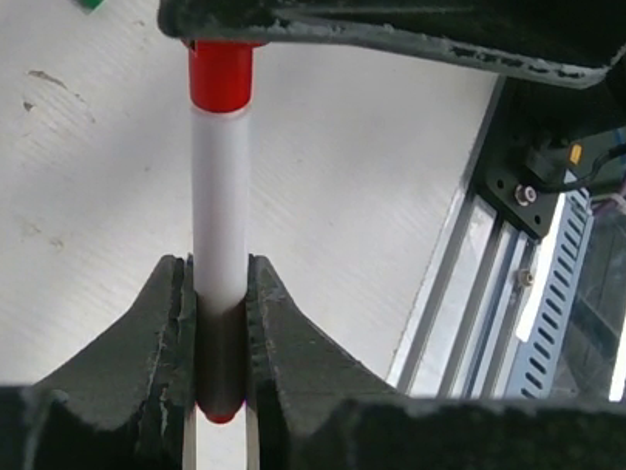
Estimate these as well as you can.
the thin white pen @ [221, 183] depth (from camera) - 10 centimetres
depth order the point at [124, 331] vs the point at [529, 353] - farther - the point at [529, 353]
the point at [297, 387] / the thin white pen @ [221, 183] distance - 3 centimetres
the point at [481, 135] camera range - 45 centimetres
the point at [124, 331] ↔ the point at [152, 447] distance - 4 centimetres
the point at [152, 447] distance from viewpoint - 6 centimetres
